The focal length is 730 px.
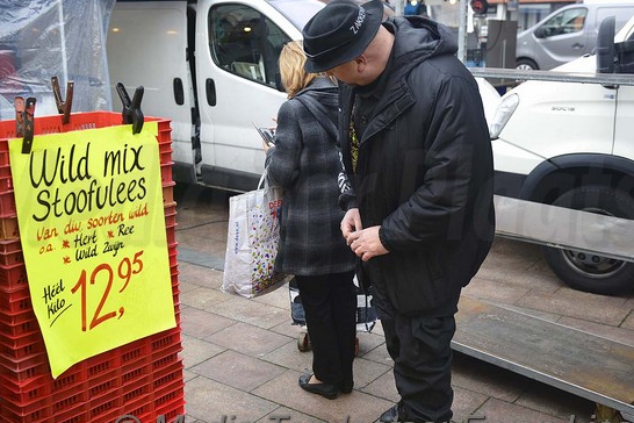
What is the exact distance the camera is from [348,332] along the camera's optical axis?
3805mm

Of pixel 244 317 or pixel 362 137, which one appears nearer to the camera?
pixel 362 137

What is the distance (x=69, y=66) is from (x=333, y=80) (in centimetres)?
374

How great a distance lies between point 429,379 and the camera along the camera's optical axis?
2986mm

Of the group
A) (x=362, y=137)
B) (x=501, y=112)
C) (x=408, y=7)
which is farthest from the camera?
(x=408, y=7)

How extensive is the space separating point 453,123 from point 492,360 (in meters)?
1.62

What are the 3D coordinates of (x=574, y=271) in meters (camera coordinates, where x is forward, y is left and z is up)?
(5.34, -1.90, -0.44)

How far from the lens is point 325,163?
3577 millimetres

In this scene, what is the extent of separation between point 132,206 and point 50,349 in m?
0.56

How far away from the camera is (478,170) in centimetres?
282

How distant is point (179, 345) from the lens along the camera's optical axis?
2849 millimetres

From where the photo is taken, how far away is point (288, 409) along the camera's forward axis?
12.2 feet

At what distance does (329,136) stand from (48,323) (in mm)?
1676

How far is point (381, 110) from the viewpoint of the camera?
112 inches

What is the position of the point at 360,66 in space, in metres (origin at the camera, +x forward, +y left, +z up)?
(2.81, -0.17, 0.56)

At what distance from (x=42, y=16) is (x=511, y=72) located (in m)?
4.20

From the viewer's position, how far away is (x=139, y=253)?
8.71 ft

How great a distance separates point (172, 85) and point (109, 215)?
17.1ft

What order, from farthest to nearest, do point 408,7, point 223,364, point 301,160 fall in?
point 408,7 → point 223,364 → point 301,160

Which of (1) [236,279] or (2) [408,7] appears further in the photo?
(2) [408,7]

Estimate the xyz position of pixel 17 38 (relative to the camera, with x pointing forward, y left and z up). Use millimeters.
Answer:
(6118, 2497, 1441)

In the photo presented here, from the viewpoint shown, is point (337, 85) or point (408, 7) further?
point (408, 7)

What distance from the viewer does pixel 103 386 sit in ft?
8.57
